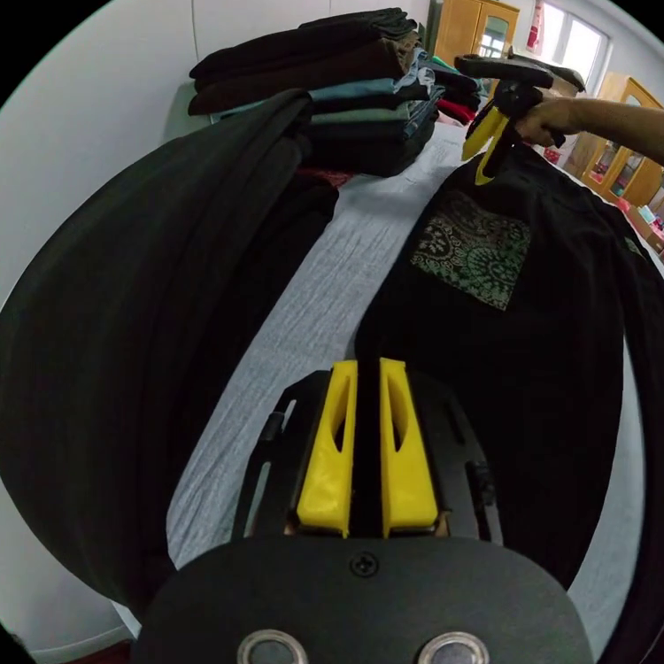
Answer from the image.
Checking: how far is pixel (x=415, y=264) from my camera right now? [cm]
23.9
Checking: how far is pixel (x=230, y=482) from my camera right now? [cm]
15.3
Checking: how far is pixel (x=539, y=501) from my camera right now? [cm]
11.8
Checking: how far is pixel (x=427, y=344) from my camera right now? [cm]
19.4
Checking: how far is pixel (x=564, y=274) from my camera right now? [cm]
22.1
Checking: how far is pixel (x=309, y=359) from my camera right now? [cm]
19.9
